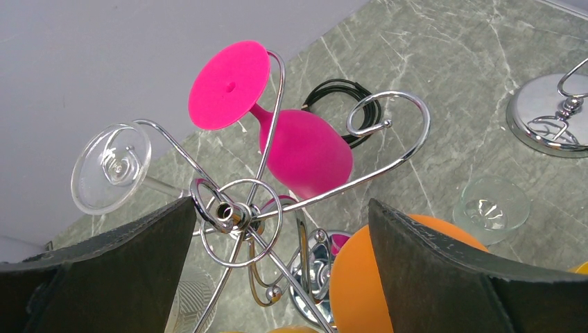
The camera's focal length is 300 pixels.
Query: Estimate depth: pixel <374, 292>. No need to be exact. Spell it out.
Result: thirteen centimetres
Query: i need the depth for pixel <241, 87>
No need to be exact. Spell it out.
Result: twenty-two centimetres
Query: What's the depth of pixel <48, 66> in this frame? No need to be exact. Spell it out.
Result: forty-seven centimetres
